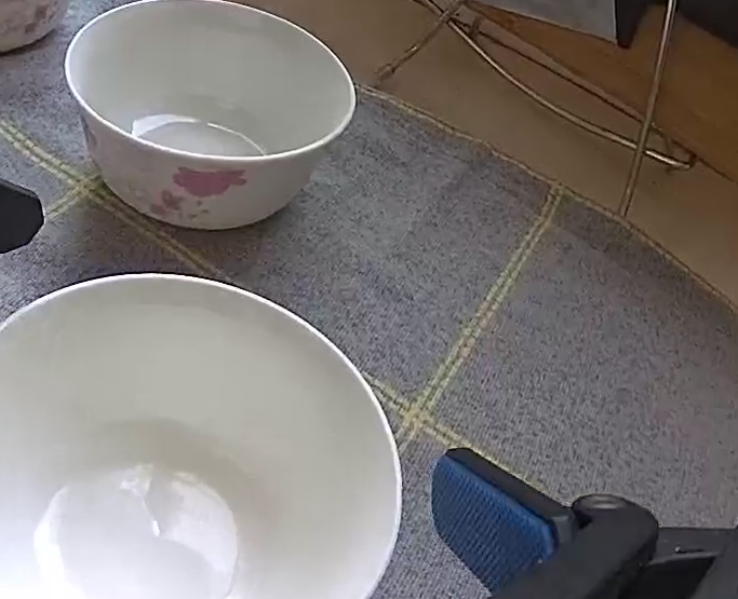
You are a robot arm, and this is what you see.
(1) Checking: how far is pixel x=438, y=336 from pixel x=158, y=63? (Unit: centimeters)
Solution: The distance is about 15.8 centimeters.
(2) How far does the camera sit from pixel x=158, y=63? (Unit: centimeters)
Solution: Close to 31.5 centimeters.
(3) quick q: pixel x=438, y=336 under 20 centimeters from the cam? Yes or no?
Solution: no
